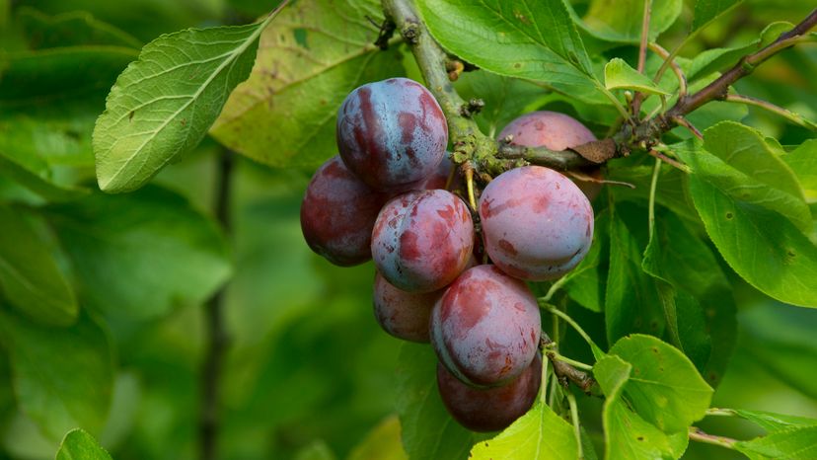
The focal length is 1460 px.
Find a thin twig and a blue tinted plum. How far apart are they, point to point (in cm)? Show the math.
Thin twig: pixel (652, 195), depth ≈ 51.0 cm
Blue tinted plum: pixel (485, 327), depth ≈ 45.6 cm
Difference across the image ≈ 7.4 cm
Depth difference = 51.0 - 45.6 = 5.4 cm
Distance = sqrt(difference across the image^2 + depth difference^2) = sqrt(7.4^2 + 5.4^2) = 9.2 cm
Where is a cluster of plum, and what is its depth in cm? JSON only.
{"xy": [443, 244], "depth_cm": 45.5}
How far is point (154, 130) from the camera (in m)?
0.490
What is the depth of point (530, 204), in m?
0.453
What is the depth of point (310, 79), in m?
0.591
